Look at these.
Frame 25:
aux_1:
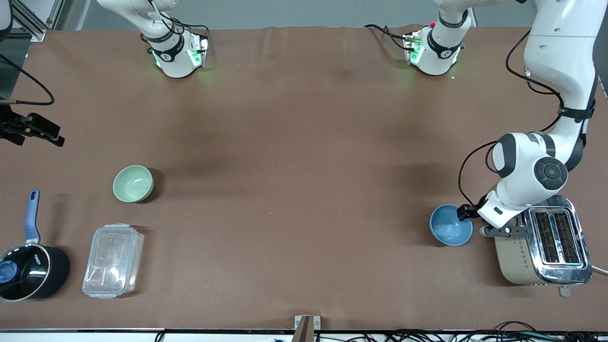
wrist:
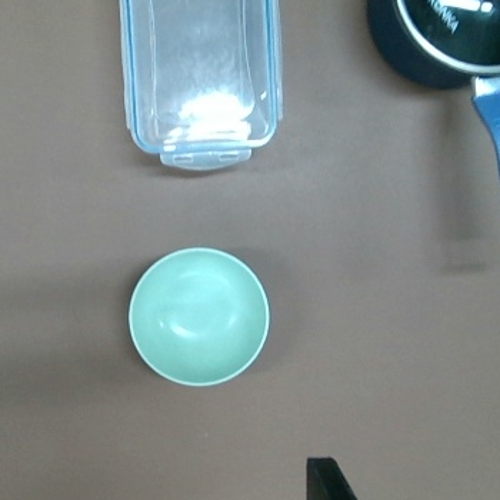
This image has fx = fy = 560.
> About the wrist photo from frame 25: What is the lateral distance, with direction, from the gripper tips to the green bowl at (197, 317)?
Right: 3 cm.
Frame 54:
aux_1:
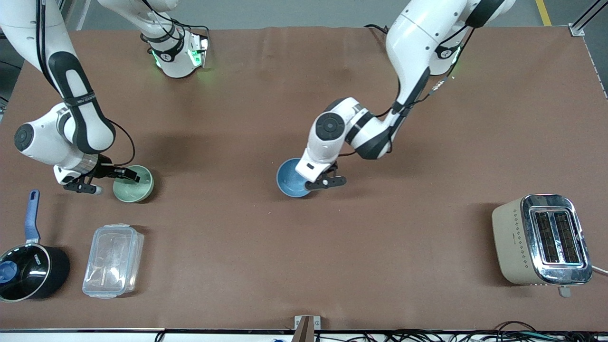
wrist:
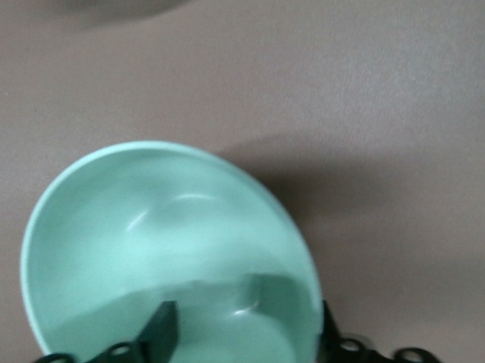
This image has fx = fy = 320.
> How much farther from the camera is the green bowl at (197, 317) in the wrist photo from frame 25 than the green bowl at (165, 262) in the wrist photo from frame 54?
39 cm.
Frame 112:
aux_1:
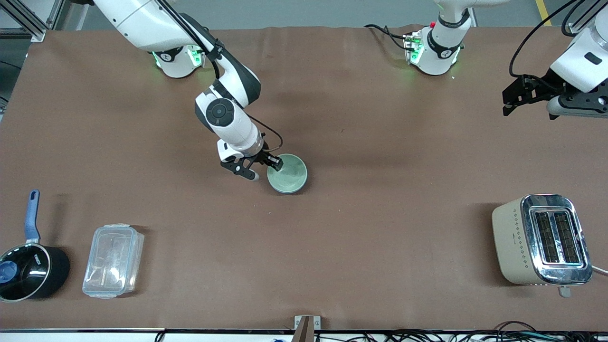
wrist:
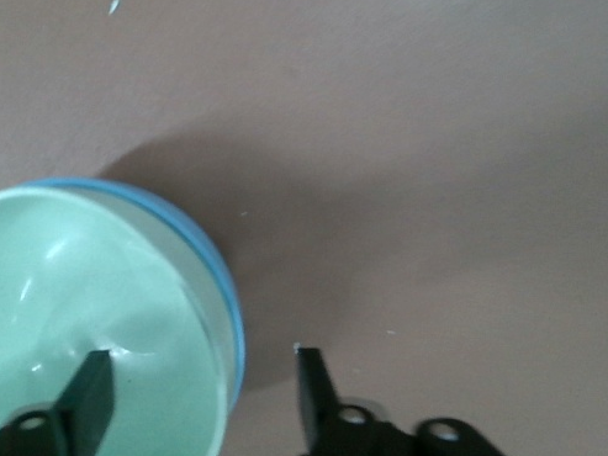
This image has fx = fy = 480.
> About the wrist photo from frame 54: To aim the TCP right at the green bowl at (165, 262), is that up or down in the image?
Up.
